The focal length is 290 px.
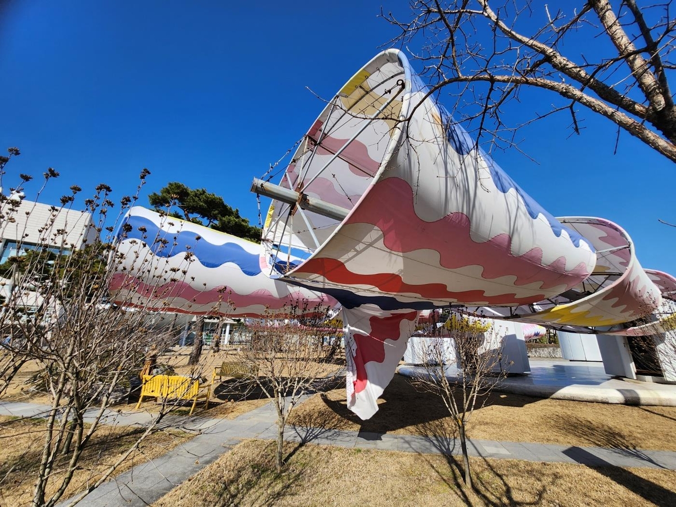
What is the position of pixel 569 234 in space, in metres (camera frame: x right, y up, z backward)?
(4.36, 0.37, -5.49)

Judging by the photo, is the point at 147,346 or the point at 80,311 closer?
the point at 80,311

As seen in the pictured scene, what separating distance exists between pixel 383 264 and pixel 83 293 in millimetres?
3055

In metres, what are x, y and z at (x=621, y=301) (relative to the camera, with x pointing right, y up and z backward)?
(7.01, -1.19, -7.21)

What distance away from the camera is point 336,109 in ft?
15.3

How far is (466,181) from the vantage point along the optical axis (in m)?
3.39

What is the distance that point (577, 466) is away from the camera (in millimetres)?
5152

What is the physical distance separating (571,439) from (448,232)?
677 centimetres

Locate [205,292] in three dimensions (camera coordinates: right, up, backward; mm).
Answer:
(-3165, -938, -6973)

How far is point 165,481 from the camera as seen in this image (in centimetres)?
429

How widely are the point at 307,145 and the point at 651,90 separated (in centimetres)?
443

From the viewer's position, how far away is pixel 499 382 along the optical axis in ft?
39.2

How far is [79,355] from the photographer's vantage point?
232 cm

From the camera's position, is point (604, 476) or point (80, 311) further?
point (604, 476)

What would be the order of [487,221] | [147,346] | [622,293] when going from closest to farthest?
[147,346] < [487,221] < [622,293]

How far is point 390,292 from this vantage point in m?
4.74

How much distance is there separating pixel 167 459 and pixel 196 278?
3421 millimetres

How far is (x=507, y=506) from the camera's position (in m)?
3.94

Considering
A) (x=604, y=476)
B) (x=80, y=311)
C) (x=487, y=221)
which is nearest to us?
(x=80, y=311)

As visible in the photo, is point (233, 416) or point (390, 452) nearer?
point (390, 452)

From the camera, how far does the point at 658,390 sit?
10.4 metres

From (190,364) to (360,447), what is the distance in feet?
35.1

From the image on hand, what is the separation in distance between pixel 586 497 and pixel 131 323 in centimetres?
640
